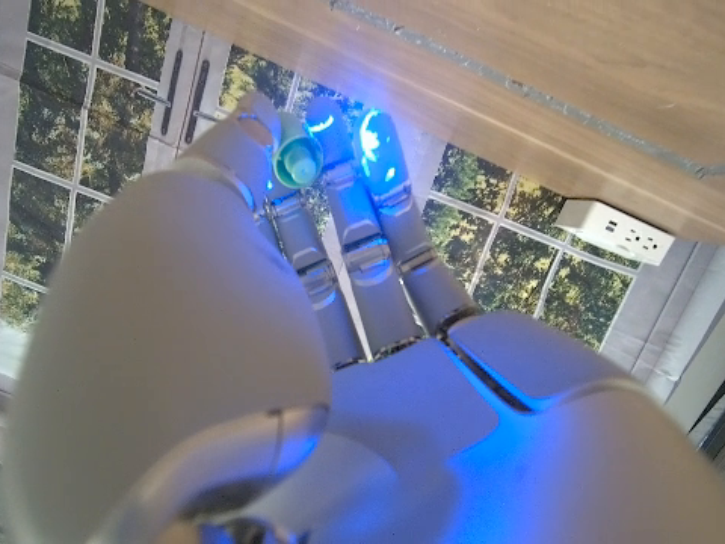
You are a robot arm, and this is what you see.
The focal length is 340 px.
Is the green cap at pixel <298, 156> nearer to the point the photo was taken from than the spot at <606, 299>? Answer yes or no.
Yes.
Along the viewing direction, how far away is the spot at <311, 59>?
About 0.454 m.
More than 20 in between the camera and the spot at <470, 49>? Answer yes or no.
No.
